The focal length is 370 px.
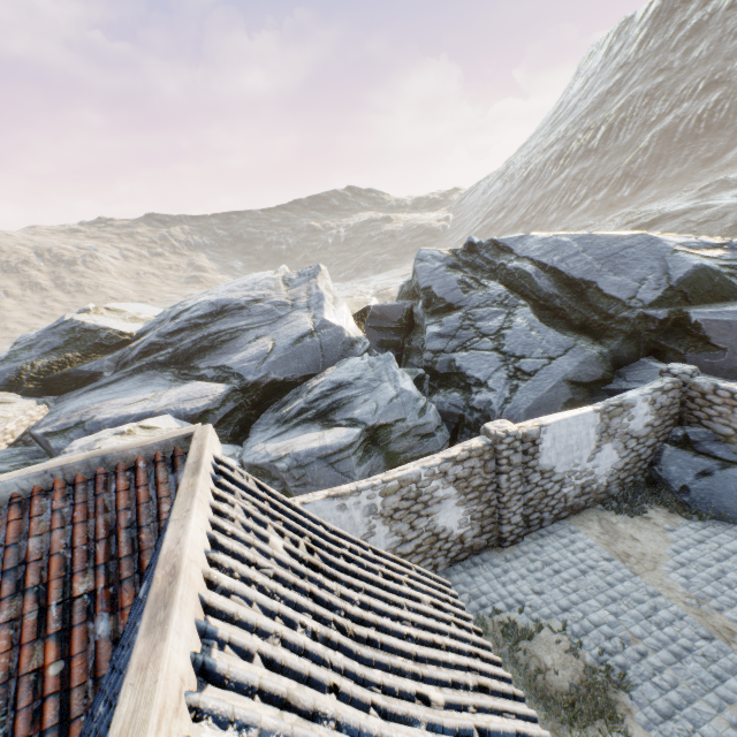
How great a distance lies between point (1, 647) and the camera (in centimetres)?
305

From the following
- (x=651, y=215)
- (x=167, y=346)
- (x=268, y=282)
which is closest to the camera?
(x=167, y=346)

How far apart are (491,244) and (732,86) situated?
2876 inches

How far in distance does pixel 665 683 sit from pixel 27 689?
8880 mm

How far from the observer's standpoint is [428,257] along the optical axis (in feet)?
62.6

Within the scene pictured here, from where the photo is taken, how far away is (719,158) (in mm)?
53781

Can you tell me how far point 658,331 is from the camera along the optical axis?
482 inches

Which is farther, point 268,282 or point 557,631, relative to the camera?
point 268,282

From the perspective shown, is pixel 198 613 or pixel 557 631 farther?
pixel 557 631

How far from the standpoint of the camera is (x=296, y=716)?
6.84ft

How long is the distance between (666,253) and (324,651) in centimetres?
1672

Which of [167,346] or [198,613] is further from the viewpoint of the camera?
[167,346]

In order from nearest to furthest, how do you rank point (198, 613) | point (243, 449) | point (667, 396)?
point (198, 613), point (667, 396), point (243, 449)

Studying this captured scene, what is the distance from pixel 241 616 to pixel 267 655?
28 cm

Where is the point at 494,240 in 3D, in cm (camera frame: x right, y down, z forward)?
(605, -616, 1767)

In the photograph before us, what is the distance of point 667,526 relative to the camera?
30.4 feet

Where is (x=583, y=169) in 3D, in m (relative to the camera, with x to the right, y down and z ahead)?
(42.11, -38.95, 72.25)

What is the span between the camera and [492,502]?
353 inches

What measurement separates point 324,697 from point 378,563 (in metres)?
2.14

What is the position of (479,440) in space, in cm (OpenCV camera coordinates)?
(262, 170, 868)

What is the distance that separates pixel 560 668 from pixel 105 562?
768 cm

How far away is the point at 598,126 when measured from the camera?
242ft

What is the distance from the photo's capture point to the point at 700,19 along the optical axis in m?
67.6
